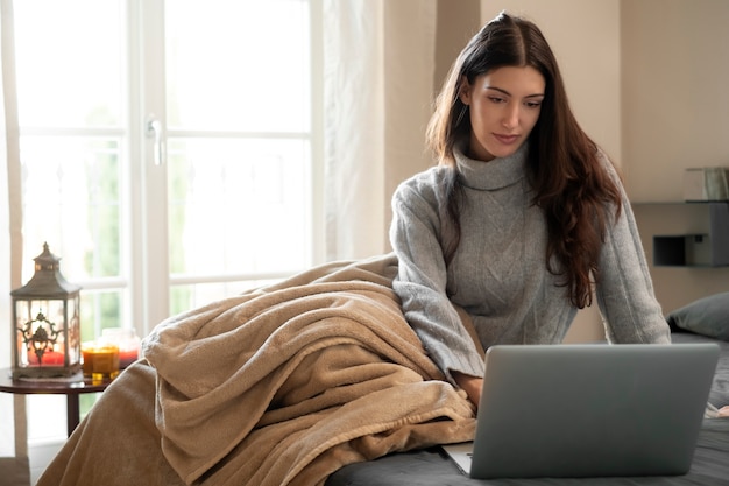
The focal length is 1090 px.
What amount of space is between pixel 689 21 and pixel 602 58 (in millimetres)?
334

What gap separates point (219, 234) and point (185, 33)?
0.67m

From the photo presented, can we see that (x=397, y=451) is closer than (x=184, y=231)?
Yes

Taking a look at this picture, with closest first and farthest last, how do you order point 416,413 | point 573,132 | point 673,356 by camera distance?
1. point 673,356
2. point 416,413
3. point 573,132

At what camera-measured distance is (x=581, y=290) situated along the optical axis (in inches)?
80.6

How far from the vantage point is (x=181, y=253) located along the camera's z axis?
139 inches

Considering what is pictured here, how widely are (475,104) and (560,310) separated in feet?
1.43

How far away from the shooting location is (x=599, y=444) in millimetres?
1507

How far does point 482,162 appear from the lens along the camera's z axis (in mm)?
2176

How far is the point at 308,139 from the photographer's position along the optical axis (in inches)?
148

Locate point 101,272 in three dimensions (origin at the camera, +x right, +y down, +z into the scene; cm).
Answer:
(-82, 9, 341)

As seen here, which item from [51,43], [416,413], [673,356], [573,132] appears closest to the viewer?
[673,356]

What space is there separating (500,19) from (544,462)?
3.19 feet

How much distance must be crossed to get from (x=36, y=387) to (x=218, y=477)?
860 mm

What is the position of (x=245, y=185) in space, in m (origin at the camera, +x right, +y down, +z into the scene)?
(-0.40, -0.19, 3.66)

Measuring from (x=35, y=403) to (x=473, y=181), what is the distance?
1.75 m

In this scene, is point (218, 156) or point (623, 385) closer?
point (623, 385)

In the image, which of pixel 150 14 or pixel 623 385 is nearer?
pixel 623 385

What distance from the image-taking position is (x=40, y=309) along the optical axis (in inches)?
103

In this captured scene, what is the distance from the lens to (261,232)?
3.70 m

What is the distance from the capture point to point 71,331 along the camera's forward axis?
265 centimetres

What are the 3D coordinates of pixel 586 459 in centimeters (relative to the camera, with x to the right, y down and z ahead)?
(31, 30, 152)

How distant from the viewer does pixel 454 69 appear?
7.30ft
